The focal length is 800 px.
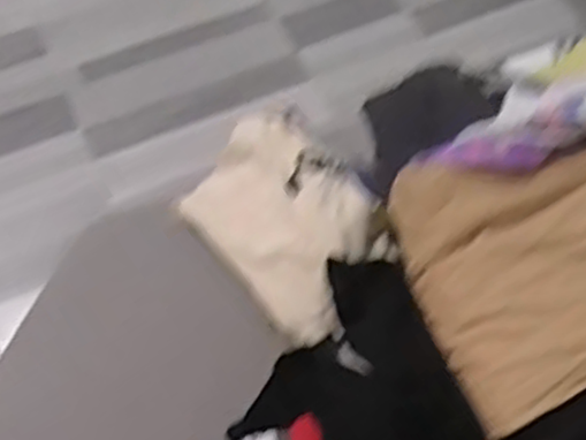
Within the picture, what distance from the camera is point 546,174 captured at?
0.535 m

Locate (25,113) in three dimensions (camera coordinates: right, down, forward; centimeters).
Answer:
(-42.8, -17.2, 132.5)

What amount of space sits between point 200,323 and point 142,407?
89 millimetres

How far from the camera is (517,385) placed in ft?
1.639

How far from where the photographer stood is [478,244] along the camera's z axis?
53.0 cm

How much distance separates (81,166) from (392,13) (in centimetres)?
61.3

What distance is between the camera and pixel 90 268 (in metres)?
0.789

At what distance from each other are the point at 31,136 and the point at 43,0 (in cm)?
28.2

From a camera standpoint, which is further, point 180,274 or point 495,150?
point 180,274

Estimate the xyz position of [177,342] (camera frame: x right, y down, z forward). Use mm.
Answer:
(-105, 112, 746)

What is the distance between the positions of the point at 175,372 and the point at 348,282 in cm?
18.2

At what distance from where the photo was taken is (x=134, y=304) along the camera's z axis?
771 millimetres

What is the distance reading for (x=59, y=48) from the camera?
4.581ft

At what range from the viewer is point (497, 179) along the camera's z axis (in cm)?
53.1

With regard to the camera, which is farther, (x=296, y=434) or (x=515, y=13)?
(x=515, y=13)

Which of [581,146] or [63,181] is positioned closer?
[581,146]

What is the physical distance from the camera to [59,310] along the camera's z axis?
2.543 ft

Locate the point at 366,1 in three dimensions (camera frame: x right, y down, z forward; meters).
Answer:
(0.135, -0.399, 1.462)

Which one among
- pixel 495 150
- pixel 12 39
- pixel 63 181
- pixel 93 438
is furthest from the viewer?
pixel 12 39

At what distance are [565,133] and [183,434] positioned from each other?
1.356ft

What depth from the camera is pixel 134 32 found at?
1.416 meters

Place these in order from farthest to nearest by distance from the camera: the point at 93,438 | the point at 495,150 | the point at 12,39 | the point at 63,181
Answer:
1. the point at 12,39
2. the point at 63,181
3. the point at 93,438
4. the point at 495,150

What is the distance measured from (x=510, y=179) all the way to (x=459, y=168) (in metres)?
0.035
